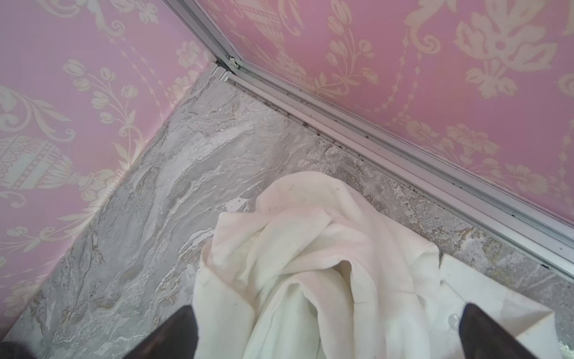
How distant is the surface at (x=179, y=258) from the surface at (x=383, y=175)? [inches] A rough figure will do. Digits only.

12

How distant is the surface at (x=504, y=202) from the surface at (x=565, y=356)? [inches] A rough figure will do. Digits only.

5

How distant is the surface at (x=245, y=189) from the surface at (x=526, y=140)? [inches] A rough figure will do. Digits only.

13

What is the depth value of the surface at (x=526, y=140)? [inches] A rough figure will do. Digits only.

8

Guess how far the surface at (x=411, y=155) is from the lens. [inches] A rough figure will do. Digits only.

13

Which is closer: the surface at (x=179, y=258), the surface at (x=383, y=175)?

surface at (x=383, y=175)

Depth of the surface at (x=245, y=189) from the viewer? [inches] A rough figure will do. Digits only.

15

